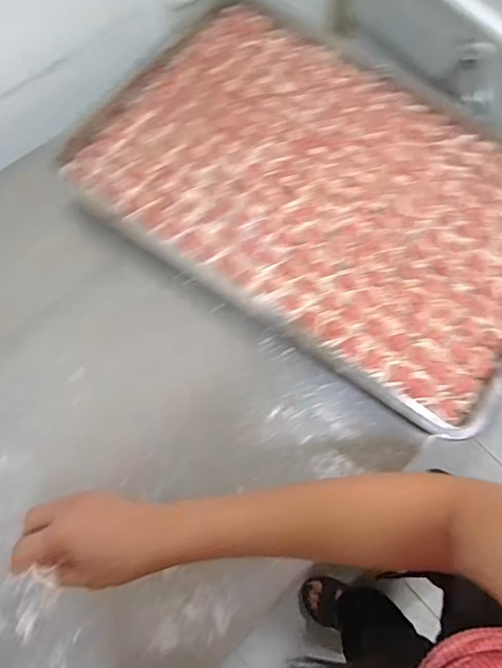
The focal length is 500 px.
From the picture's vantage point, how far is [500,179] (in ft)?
2.015

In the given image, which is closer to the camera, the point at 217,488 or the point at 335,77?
the point at 217,488

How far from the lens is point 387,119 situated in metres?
0.644

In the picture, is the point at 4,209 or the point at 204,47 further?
the point at 204,47

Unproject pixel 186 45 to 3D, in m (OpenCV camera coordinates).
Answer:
(-0.084, -0.396, 0.695)

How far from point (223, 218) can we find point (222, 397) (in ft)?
0.699

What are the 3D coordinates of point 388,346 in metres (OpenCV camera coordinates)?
(0.154, 0.013, 0.544)

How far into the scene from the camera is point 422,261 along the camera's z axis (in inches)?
22.66

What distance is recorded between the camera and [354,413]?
1.812ft

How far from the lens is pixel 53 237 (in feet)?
2.010

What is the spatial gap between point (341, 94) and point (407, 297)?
0.298 m

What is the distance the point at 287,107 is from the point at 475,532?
1.829 feet

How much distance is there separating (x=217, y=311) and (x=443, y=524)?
0.347 m

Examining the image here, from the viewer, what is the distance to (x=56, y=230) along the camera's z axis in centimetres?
61.2

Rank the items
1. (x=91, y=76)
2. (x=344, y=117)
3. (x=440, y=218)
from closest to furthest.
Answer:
(x=440, y=218) → (x=344, y=117) → (x=91, y=76)

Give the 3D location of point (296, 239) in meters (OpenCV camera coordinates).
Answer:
(0.057, -0.112, 0.590)

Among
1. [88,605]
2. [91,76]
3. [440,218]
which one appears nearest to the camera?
[88,605]

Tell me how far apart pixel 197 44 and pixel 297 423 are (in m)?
0.530

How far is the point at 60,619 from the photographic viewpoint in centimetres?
49.9

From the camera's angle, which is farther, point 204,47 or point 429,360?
point 204,47

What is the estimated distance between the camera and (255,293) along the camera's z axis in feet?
1.855

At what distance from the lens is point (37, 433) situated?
56.2cm

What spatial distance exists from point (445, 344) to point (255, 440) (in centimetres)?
23.8
